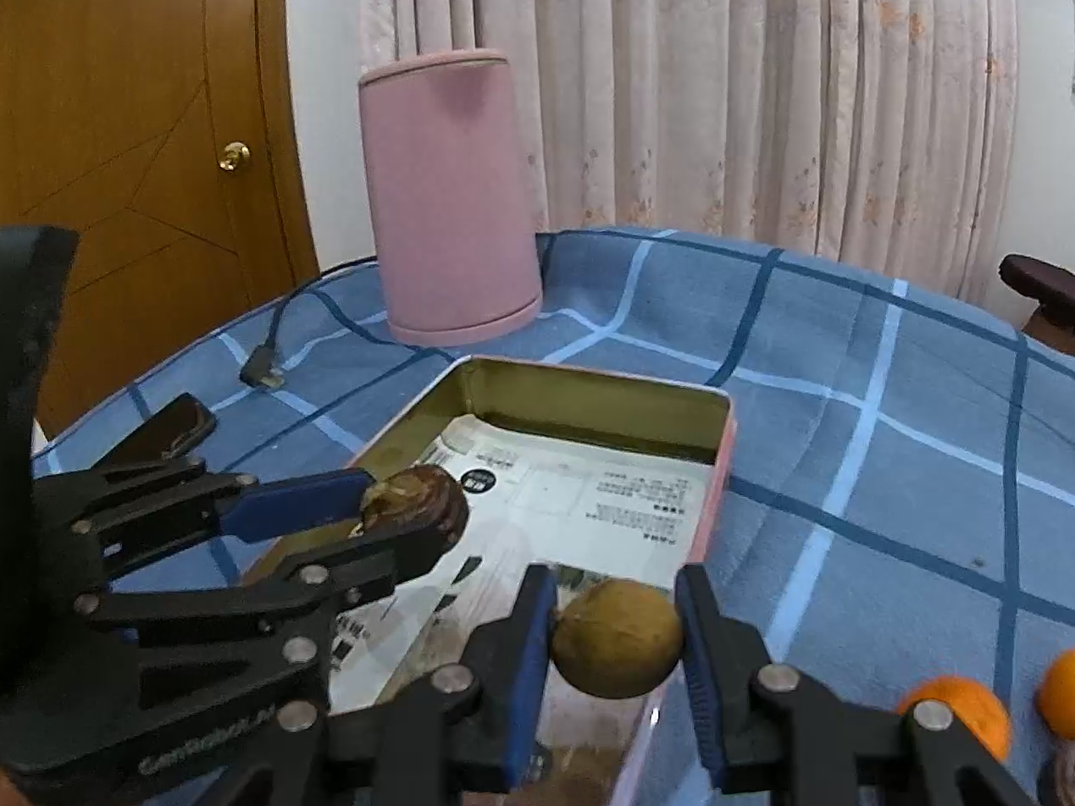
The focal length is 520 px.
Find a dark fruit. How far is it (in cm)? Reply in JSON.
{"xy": [419, 507], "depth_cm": 15.7}
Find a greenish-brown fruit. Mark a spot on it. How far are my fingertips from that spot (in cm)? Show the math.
Where the fingertips would meet: at (614, 594), depth ≈ 12.9 cm
Greenish-brown fruit: at (618, 638), depth ≈ 9.5 cm
Forward = object depth − fingertip depth = 9.5 − 12.9 = -3.4 cm
Right of the fingertips ≈ 0.1 cm
Down from the fingertips ≈ 0.0 cm
Total distance = √(forward² + right² + down²) = √((-3.4)² + 0.1² + 0.0²) = 3.4 cm
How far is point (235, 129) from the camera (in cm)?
66.8
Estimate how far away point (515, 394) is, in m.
0.283
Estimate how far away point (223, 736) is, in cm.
6.1
